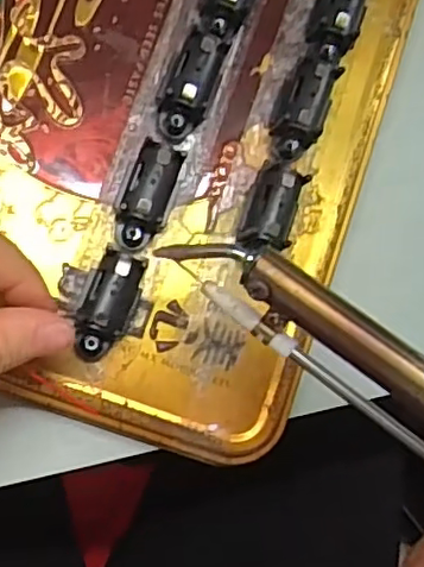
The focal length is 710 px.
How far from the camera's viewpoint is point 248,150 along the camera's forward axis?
9.77 inches

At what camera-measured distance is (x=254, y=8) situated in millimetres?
255

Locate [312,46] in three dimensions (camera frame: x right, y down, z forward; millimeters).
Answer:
(34, -82, 256)

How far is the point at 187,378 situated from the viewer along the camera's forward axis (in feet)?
0.764

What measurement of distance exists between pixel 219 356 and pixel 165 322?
21 millimetres

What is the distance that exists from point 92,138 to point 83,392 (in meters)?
0.085

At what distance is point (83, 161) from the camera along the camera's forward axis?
23.5cm

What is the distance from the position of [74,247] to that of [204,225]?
0.045 metres

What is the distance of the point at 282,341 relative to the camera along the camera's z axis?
19.8 centimetres

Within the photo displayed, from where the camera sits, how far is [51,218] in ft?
0.757

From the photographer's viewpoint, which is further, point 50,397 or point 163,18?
point 163,18

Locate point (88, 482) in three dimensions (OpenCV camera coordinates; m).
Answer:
(-0.102, 0.164, 0.565)

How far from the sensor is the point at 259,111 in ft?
0.825

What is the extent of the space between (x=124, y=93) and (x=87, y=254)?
57 mm

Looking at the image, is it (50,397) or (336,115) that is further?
(336,115)

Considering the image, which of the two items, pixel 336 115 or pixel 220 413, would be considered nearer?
pixel 220 413

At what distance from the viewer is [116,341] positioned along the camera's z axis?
0.230 m

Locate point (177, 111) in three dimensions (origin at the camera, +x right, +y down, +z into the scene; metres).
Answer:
(-0.012, -0.057, 0.237)

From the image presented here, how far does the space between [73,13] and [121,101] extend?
33 millimetres

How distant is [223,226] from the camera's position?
0.242 metres
